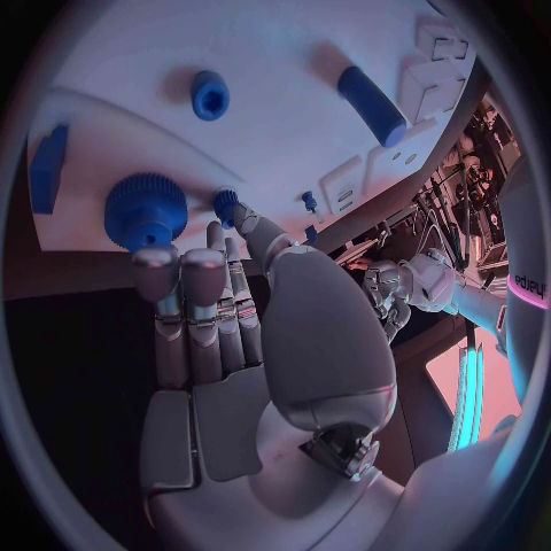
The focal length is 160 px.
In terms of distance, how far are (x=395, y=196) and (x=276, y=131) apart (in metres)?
0.421

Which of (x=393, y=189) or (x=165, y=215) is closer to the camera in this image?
(x=165, y=215)

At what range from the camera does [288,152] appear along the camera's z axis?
0.103m

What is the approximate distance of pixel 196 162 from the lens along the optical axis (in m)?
0.080

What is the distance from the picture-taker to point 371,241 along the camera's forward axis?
1353 mm

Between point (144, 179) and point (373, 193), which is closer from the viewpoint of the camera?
point (144, 179)

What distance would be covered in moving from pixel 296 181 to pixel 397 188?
311mm

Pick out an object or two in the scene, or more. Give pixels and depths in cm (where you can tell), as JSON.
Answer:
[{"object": "large blue gear", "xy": [147, 210], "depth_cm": 7.3}, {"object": "blue block", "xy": [46, 167]}]

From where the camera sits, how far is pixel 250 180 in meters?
0.116

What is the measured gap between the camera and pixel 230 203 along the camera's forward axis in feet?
0.371

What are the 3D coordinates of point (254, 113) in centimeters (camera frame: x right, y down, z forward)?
(-0.9, -7.1, 6.7)

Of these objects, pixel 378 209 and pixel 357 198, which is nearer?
pixel 357 198

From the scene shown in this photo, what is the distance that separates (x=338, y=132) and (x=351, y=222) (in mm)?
310

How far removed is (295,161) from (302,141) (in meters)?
0.017

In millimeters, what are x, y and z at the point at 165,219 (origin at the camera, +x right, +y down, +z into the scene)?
(-68, -28, 84)

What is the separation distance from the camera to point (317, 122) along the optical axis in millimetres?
85

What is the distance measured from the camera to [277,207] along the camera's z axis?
0.169 meters

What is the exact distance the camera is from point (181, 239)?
13.9 centimetres
